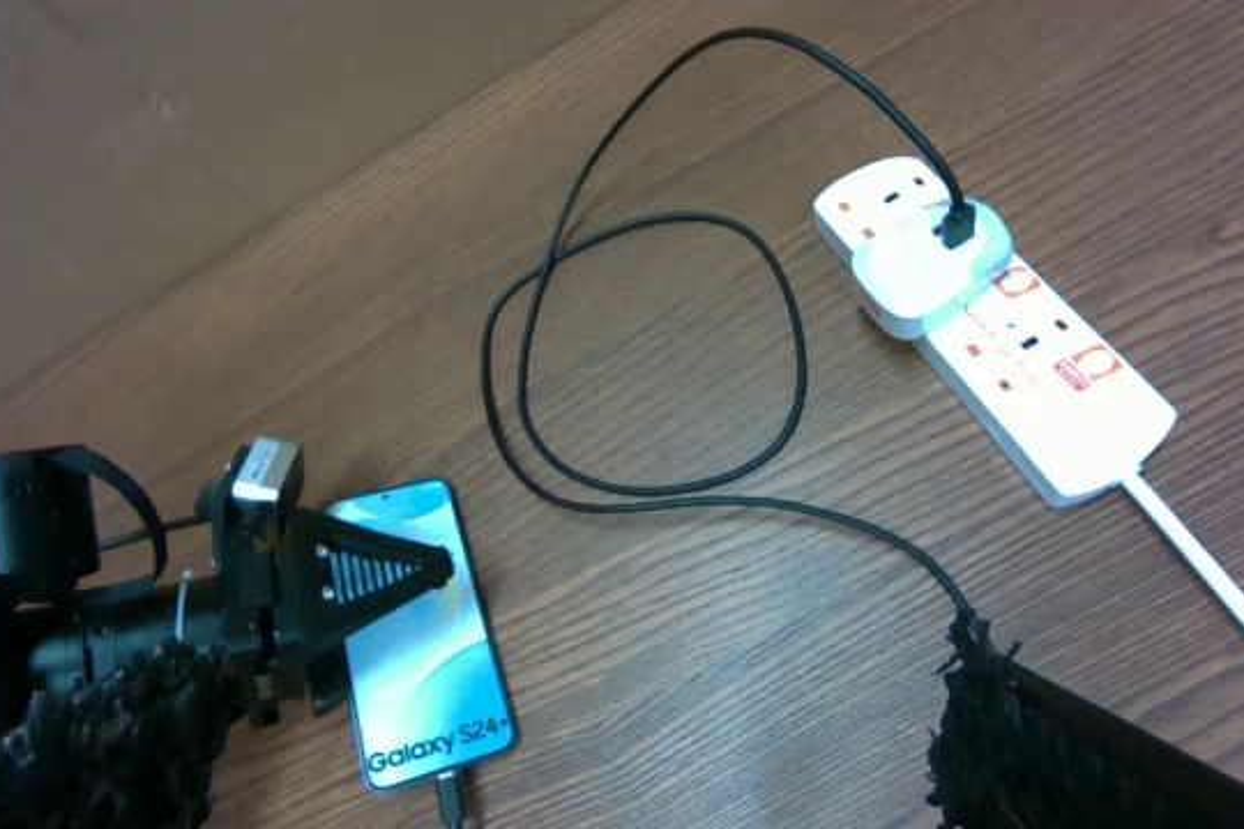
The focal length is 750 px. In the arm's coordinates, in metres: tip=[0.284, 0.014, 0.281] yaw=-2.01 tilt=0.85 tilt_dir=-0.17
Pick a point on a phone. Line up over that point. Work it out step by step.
Phone: pixel (431, 703)
Spot straight below the gripper: (771, 704)
Error right in the picture ≈ -0.172 m
Error up in the picture ≈ 0.000 m
Picture right, in the arm's axes = (cos(yaw), sin(yaw)) = (cos(-2.01), sin(-2.01)) = (-0.425, -0.905)
Picture up, in the arm's axes = (-sin(yaw), cos(yaw)) = (0.905, -0.425)
Move = error right × picture right + error up × picture up = -0.172 × (-0.425, -0.905) + 0.000 × (0.905, -0.425) = (0.073, 0.156) m
Goal = tip + move = (0.284, 0.014) + (0.073, 0.156) = (0.357, 0.170) m
Length of the move = √(0.073² + 0.156²) = 0.172 m
Lined up before the move (within 0.02 m)? 0.172 ≥ 0.02, so no
